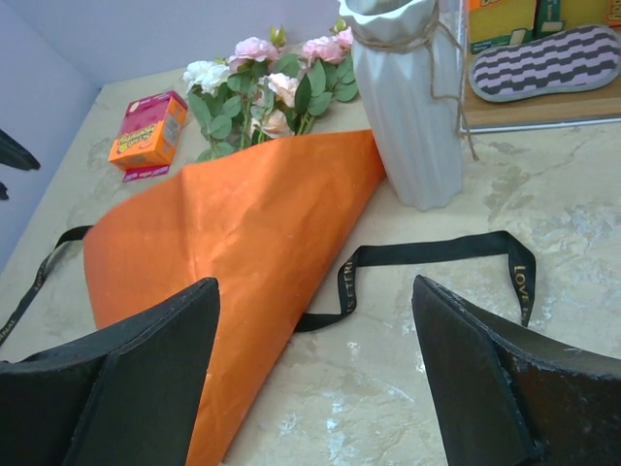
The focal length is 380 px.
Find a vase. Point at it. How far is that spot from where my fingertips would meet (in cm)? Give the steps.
Where the fingertips would meet: at (314, 285), depth: about 14.9 cm
Vase: at (412, 123), depth: about 31.2 cm
Forward = object depth - fingertip depth = 31.2 - 14.9 = 16.3 cm
Right of the fingertips: about 7.9 cm
Down from the fingertips: about -11.2 cm
Straight-line distance = sqrt(forward^2 + right^2 + down^2) = sqrt(16.3^2 + 7.9^2 + (-11.2)^2) = 21.3 cm
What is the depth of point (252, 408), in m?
0.41
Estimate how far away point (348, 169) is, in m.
0.41
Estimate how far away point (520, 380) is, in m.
0.07
